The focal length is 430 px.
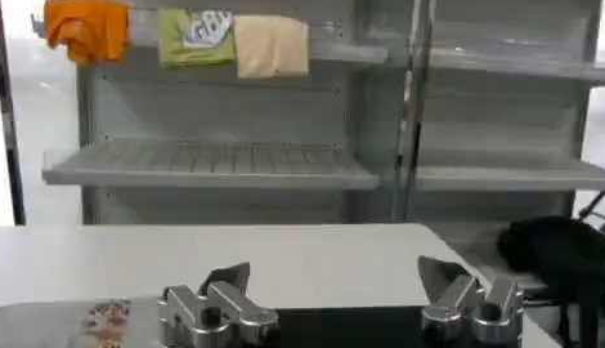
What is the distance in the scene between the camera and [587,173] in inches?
58.11

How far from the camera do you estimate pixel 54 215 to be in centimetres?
172.2

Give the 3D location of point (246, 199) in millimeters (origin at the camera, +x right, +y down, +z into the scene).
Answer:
(-202, 92, 1572)

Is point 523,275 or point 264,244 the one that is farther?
point 523,275

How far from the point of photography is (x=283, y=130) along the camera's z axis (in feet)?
5.152

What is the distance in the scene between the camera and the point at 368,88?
1416 mm

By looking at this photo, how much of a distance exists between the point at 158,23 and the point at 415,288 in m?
0.916

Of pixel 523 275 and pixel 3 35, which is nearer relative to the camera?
pixel 3 35

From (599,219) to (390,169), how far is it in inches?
50.39

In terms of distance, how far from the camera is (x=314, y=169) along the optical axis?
1.308m

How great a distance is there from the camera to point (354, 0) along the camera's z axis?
4.958ft

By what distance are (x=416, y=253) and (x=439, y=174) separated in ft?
2.648

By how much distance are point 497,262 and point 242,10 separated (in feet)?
4.204

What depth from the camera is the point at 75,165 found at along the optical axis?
1.201m

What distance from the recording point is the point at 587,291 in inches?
47.61

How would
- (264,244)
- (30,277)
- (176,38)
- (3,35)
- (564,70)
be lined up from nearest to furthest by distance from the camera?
(30,277) < (264,244) < (3,35) < (176,38) < (564,70)

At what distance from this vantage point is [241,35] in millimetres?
1115

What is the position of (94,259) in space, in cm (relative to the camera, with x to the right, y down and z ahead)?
(-25.9, 10.7, 54.4)

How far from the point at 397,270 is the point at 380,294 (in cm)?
7.2

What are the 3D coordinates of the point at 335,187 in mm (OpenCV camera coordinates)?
(98, 40, 1247)

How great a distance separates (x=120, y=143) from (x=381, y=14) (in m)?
0.945

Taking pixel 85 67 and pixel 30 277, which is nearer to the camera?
pixel 30 277

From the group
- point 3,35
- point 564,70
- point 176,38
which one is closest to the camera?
point 3,35
